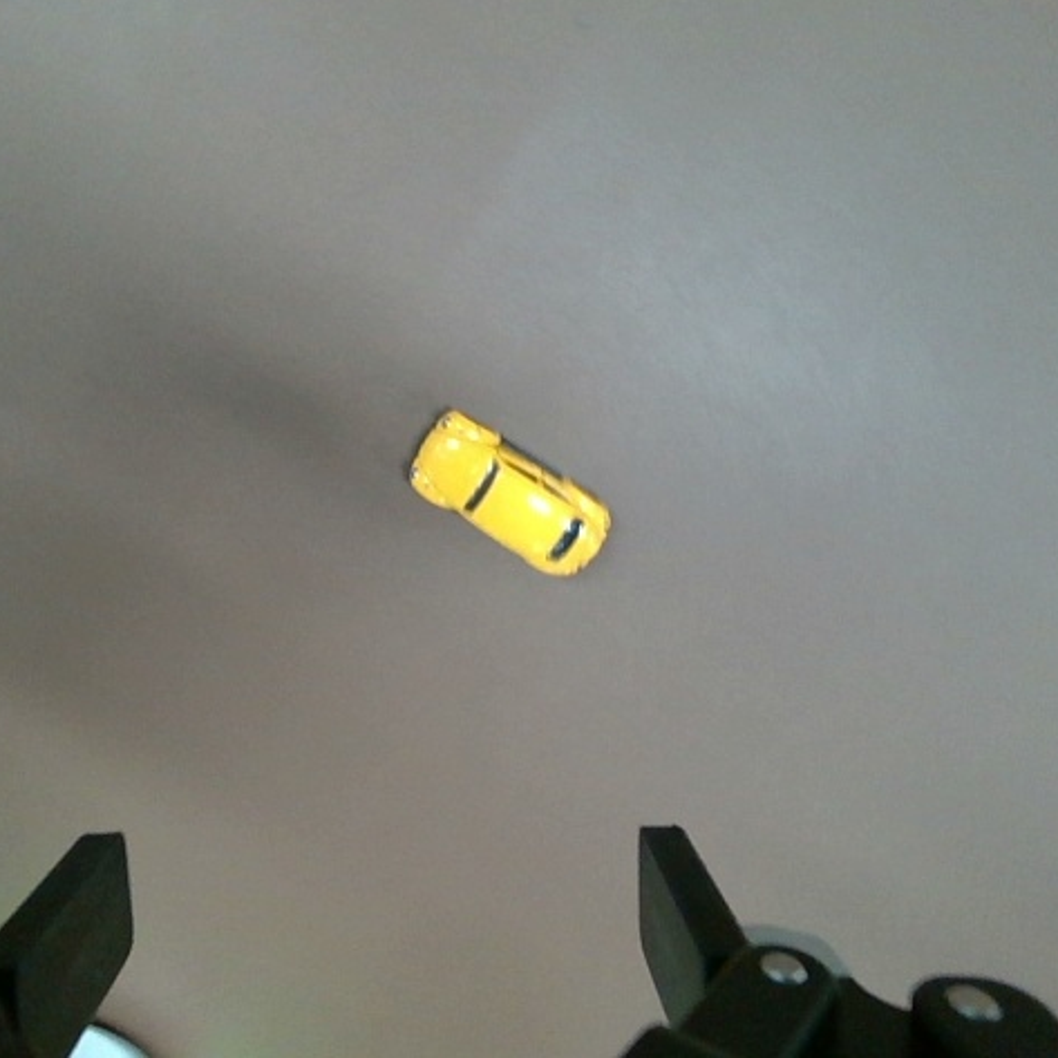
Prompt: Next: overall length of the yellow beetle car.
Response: 10.4 cm.

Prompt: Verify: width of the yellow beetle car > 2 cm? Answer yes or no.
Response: Yes.

